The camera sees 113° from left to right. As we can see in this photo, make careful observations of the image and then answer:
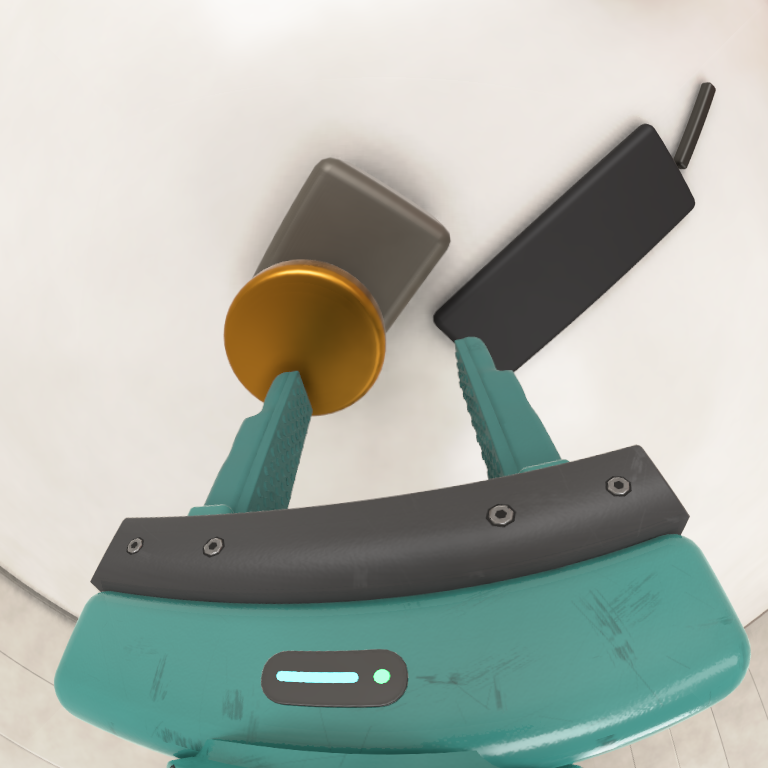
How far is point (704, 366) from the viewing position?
340 mm

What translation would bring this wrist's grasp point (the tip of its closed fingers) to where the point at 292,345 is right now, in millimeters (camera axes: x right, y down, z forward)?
(-36, -13, 3)

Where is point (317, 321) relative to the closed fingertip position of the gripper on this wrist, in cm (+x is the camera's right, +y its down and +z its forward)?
(-2.4, -2.2, -0.2)

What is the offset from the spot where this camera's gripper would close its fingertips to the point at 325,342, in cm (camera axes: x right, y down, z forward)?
(-2.2, -1.4, 0.2)

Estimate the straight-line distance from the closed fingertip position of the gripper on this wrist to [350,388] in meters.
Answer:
0.019

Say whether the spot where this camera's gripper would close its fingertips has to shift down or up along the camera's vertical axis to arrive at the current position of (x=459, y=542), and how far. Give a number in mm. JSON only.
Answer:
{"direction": "down", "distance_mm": 27}

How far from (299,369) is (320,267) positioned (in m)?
0.044

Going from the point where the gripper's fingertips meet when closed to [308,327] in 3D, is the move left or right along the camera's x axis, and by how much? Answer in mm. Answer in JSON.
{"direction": "left", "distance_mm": 28}

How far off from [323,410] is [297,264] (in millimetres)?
65

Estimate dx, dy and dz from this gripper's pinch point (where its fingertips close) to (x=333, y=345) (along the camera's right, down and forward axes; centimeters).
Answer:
(-1.9, -1.3, 0.3)

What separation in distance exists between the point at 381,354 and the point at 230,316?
0.064m

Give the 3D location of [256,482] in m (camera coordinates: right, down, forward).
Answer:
(-0.034, 0.026, 0.097)

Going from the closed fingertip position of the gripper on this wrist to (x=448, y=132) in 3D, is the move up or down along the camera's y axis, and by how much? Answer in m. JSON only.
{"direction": "up", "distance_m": 0.183}

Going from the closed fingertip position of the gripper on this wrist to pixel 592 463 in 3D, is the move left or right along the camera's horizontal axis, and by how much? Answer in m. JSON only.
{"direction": "right", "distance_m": 0.038}

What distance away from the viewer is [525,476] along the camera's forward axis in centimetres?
6.3

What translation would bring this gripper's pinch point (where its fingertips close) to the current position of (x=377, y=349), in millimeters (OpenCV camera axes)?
(-1, -11, 4)

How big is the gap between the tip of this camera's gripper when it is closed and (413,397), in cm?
21.2

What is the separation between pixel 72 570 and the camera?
23.91 inches

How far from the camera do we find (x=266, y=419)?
0.398 ft

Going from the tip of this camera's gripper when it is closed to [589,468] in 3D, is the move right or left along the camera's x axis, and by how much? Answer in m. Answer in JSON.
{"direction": "right", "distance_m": 0.037}
